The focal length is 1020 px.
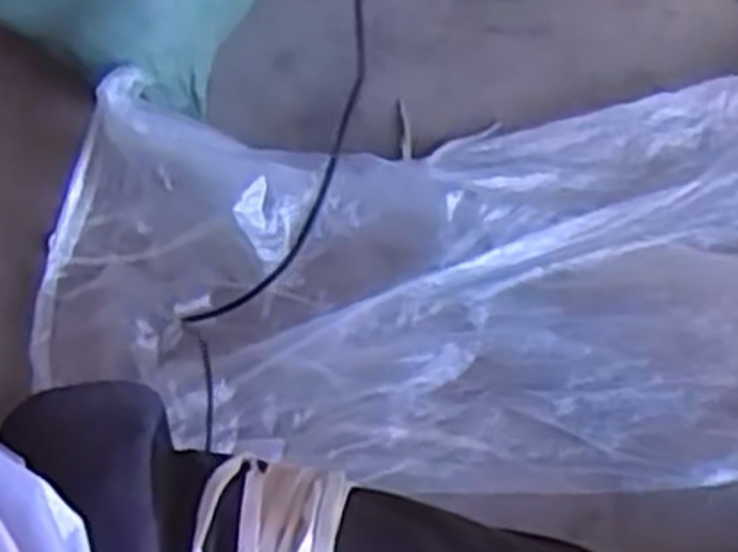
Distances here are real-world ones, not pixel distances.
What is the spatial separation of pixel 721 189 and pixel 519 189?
0.202m

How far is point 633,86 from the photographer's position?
3.604 feet

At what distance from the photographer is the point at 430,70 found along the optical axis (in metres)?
1.175

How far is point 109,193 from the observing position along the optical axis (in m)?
1.074

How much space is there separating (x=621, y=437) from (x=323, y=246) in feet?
1.167

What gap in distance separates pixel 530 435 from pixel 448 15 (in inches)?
20.82

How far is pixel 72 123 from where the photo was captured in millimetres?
1115

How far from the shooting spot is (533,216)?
3.349ft

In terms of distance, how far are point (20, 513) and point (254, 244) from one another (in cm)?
66.6

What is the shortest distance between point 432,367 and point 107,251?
36.9 centimetres

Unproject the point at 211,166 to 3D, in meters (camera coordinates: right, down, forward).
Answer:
(-0.157, -0.109, 1.035)

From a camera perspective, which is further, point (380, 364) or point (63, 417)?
point (380, 364)

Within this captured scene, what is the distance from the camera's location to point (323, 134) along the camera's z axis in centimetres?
108.8

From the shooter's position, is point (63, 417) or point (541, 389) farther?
point (541, 389)

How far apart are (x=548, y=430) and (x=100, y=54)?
0.611 metres

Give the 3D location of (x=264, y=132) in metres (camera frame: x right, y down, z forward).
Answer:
(-0.110, -0.152, 1.100)

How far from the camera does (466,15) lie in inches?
47.08

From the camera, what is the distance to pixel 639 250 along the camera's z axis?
3.257 feet

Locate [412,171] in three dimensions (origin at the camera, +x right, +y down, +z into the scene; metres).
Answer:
(0.045, -0.107, 1.055)

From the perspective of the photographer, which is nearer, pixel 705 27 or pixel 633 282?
pixel 633 282

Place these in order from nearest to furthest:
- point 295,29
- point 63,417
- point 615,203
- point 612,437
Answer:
point 63,417, point 612,437, point 615,203, point 295,29

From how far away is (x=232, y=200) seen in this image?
39.88 inches

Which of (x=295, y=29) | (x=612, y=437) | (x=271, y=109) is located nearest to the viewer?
(x=612, y=437)
